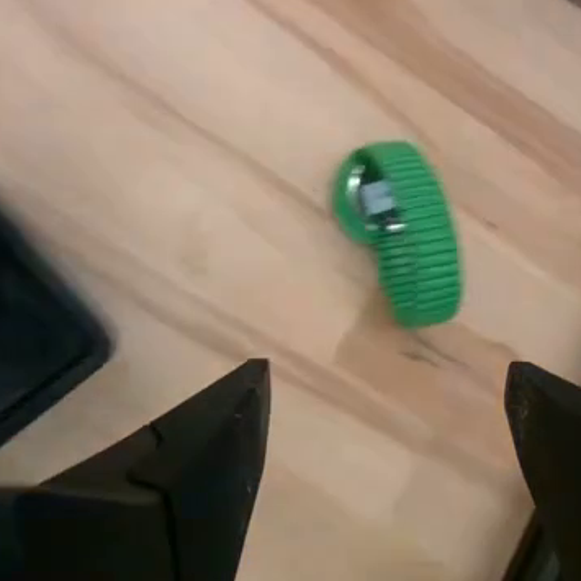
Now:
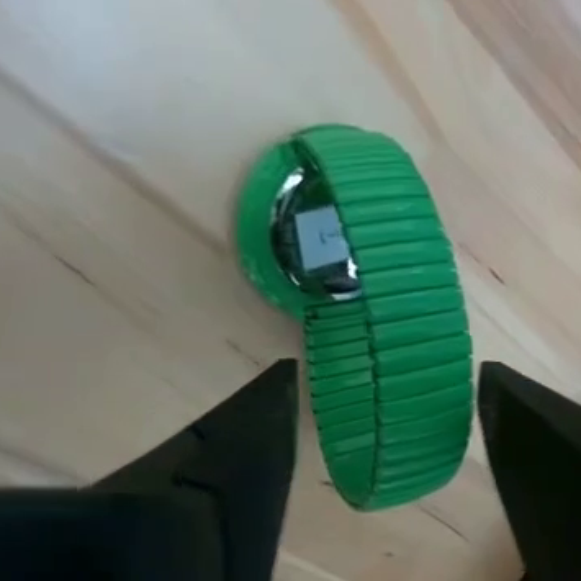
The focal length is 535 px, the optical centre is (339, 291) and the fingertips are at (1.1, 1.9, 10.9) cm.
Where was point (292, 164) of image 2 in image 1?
[357, 163]
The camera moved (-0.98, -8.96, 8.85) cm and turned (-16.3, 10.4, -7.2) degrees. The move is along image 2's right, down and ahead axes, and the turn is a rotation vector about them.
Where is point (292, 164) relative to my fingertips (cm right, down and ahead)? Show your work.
Match in image 1: (357, 163)
Lens distortion: small
Without the rotation = (357, 163) rotated by (16.3, -10.4, 7.2) degrees = (284, -19)
Parallax in y = -19 - 164 = -183 px
Pixels from centre = -19 - 291 = -310 px
Depth = (focal length * move down - pixels from centre * move ahead) / parallax = (535 * (-8.96) - (-310) * 8.85) / (-183) = (-4793.6 - (-2743.5)) / (-183) = -2050.1 / (-183) = 11.2 cm
Right of the camera = (x - centre x) * depth / focal length = (292 - 339) * 11.2 / 535 = -1.0 cm
Down from the camera = (y - centre y) * depth / focal length = (164 - 291) * 11.2 / 535 = -2.7 cm
From the fingertips = (right, down, depth) - fingertips = (-1.0, -2.7, 11.2) - (1.1, 1.9, 10.9) = (-2.1, -4.6, 0.3) cm
Would closing now pinch that exact spot? no
